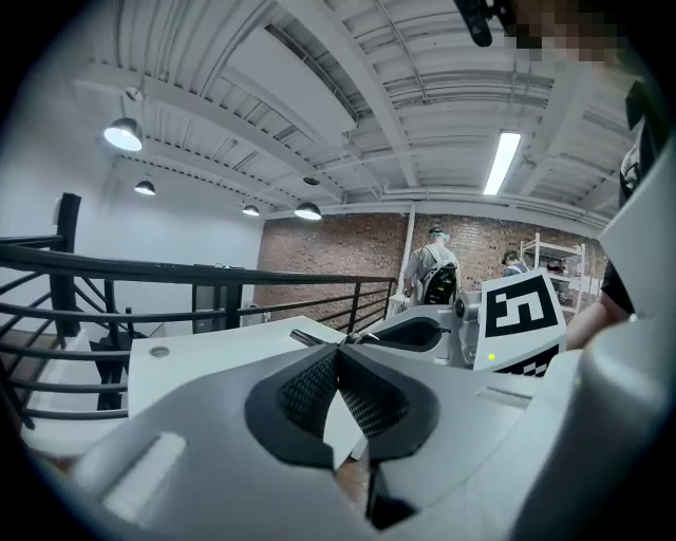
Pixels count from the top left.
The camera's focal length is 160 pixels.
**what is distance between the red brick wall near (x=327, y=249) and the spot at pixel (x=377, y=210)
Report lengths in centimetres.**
around 159.2cm

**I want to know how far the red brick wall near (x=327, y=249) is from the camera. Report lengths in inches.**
around 163.0in

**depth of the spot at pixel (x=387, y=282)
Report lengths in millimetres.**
around 3215mm

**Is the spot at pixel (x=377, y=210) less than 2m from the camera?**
no

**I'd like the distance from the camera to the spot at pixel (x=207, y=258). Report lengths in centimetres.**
around 430.0cm

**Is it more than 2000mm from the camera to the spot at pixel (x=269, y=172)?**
yes

